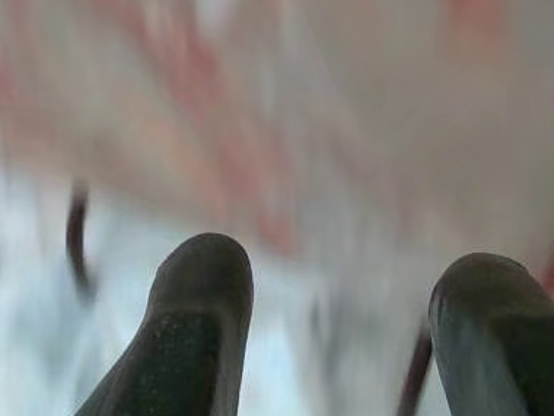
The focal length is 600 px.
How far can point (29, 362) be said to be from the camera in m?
0.774

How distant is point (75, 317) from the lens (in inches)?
31.15

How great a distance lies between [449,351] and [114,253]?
0.776m

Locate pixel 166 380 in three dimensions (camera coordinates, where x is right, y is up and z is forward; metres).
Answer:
(-0.012, -0.018, 0.061)

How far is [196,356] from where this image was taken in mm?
65

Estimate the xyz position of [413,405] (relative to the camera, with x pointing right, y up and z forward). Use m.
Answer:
(0.154, -0.225, 0.656)

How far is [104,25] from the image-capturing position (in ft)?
1.220

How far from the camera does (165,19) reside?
0.337 meters

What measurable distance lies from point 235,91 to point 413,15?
0.136 m

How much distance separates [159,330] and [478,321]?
0.144ft

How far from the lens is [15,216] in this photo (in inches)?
34.43

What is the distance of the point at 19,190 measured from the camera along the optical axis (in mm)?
894

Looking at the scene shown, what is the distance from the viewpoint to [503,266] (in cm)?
9.6

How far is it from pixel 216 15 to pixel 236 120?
0.087 metres

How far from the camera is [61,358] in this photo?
30.30 inches

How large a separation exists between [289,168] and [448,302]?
31.6 centimetres

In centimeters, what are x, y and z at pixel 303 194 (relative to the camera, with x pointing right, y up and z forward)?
(1.9, 0.8, 42.9)

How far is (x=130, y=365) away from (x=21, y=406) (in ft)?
2.594
